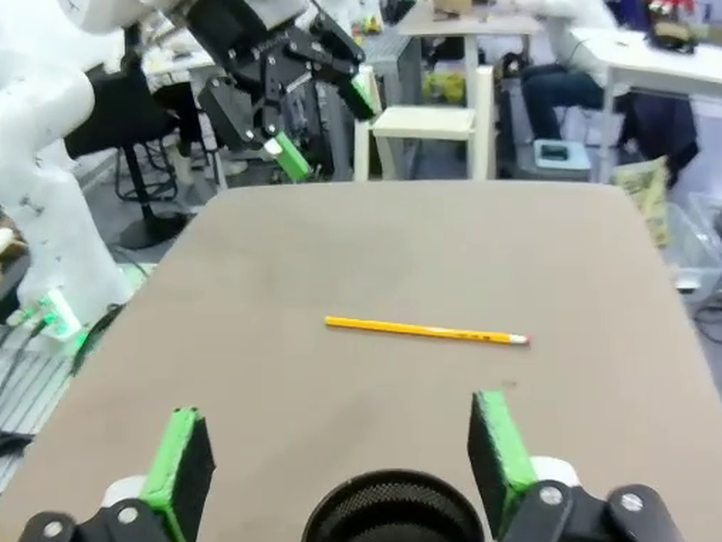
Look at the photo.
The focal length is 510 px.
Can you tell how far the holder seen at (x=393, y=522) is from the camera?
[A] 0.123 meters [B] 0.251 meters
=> [B]
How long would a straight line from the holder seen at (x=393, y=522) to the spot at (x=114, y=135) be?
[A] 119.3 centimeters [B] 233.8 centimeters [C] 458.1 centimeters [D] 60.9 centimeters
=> [B]
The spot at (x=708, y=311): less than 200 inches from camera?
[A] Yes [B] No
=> [A]
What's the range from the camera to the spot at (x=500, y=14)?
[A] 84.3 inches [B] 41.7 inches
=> [A]
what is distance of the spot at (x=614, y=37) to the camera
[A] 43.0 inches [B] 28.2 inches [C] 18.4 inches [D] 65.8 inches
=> [D]
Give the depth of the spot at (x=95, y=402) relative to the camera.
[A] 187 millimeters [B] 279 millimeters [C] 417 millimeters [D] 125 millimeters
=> [C]
